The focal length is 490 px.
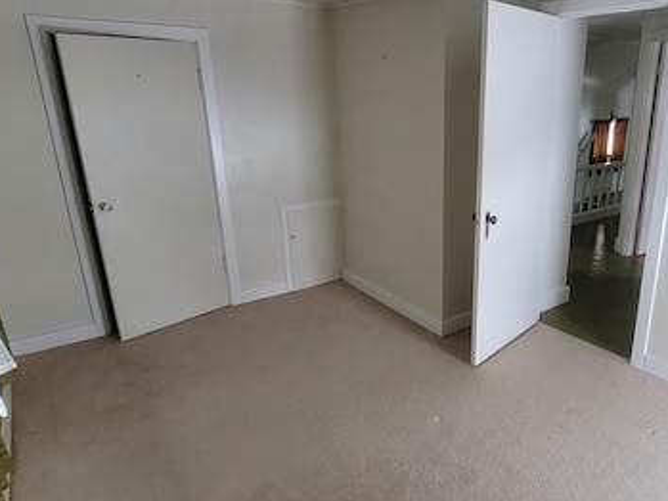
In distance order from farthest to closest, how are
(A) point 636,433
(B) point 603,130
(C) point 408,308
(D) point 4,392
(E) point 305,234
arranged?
(B) point 603,130 > (E) point 305,234 > (C) point 408,308 > (D) point 4,392 > (A) point 636,433

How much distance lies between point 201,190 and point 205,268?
54cm

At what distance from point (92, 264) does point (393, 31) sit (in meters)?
2.33

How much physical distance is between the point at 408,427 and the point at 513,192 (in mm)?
1346

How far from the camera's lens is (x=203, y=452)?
2.32 metres

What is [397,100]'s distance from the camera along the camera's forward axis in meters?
3.09

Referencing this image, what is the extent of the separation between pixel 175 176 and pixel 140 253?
0.52m

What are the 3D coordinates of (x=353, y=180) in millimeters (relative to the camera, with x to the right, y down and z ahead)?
(173, -531, 3796)

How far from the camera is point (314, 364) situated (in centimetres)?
294

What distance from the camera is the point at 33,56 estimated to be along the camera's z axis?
3009 mm

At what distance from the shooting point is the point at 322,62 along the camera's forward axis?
3715 mm

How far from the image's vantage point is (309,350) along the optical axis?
10.2ft

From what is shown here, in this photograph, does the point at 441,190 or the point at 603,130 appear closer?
the point at 441,190

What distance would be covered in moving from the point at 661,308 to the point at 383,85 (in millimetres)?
2150

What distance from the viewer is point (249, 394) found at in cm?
271

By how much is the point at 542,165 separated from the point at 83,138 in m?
2.61

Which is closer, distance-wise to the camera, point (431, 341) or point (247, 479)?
point (247, 479)

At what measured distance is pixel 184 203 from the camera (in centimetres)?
348

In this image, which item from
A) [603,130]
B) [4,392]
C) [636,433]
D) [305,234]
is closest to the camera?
[636,433]

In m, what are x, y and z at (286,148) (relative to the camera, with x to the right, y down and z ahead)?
(-0.31, -0.75, 3.75)

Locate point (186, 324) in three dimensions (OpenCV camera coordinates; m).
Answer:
(-0.94, 0.49, 3.61)

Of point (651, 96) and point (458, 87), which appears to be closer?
point (458, 87)

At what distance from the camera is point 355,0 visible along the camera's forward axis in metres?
3.28
